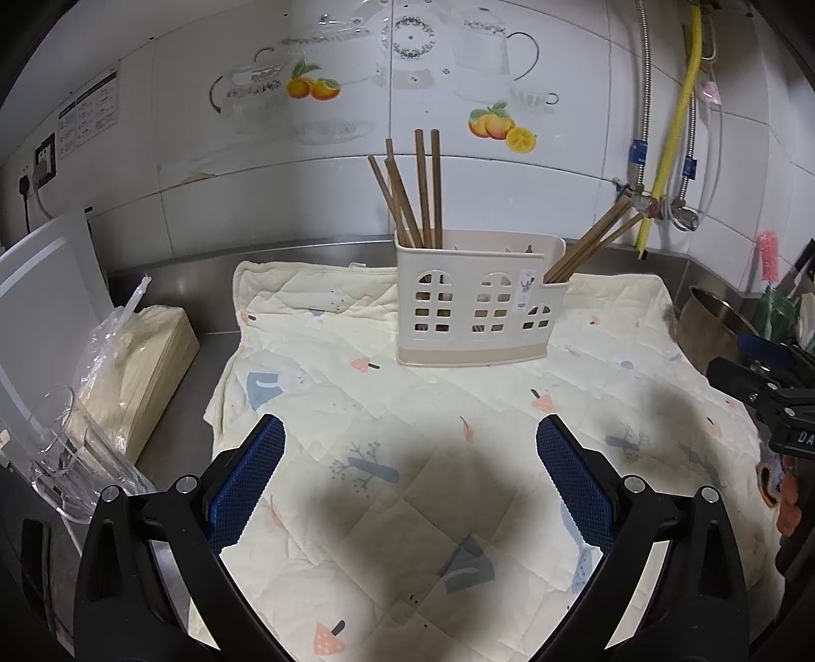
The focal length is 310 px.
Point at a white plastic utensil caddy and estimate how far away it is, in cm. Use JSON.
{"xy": [477, 302], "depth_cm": 31.5}
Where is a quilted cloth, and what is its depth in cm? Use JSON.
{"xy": [411, 527], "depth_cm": 20.6}
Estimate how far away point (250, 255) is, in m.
0.363
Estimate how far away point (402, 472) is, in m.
0.248
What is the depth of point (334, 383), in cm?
33.0
